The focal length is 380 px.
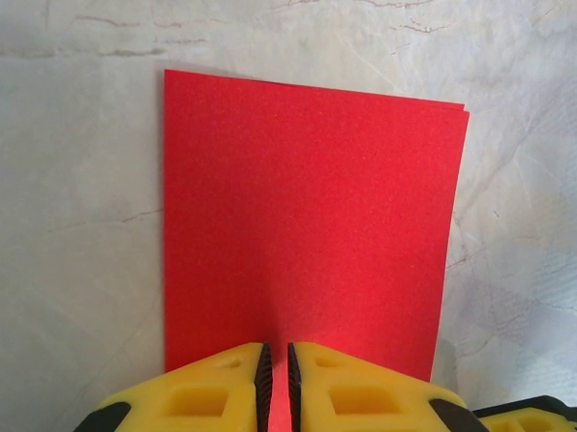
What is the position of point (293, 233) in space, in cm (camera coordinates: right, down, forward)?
(0.1, 0.4, 8.9)

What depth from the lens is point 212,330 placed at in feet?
0.27

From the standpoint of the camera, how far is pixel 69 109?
5.7 centimetres

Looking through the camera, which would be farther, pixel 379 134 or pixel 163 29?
pixel 379 134

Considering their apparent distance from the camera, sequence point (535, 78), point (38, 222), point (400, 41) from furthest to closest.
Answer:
point (535, 78) > point (400, 41) > point (38, 222)

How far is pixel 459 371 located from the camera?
0.527 ft

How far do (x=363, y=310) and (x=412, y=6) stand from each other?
8.2 cm

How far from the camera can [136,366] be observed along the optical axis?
0.07 m

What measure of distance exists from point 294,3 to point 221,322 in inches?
2.70

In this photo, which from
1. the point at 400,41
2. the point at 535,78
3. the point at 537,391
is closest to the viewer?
the point at 400,41

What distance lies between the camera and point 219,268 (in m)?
0.08

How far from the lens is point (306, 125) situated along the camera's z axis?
0.276ft

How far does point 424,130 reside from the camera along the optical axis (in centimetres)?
10.8

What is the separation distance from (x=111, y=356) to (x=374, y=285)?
0.235ft

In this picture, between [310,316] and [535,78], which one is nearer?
[310,316]

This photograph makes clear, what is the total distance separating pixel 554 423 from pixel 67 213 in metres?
0.18

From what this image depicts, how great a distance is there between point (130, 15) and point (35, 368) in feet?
0.20

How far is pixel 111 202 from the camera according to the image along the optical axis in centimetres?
6.4

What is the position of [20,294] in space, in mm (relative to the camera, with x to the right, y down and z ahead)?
(-43, 13, 59)

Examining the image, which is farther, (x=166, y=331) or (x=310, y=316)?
(x=310, y=316)

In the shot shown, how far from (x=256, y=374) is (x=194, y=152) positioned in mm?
44

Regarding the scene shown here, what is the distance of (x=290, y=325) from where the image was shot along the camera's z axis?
96mm

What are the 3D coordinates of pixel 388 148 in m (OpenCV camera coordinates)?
(0.026, -0.018, 0.101)
